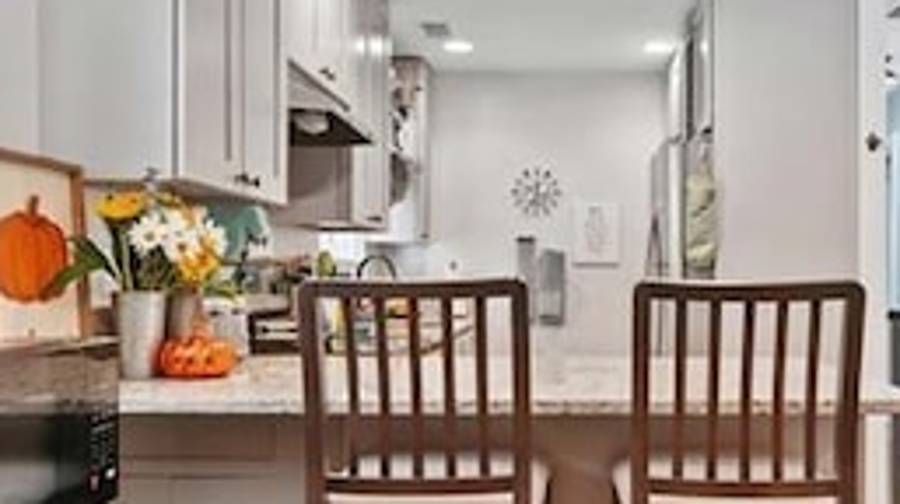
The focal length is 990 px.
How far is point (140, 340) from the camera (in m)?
2.40
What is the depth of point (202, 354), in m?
2.42
